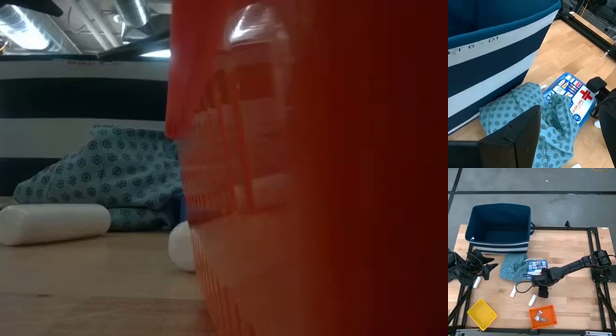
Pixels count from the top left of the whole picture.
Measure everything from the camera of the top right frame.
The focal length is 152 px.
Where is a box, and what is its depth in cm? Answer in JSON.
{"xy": [574, 97], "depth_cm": 43.9}
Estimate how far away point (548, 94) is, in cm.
41.4
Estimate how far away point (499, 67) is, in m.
0.247
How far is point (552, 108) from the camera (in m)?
0.361
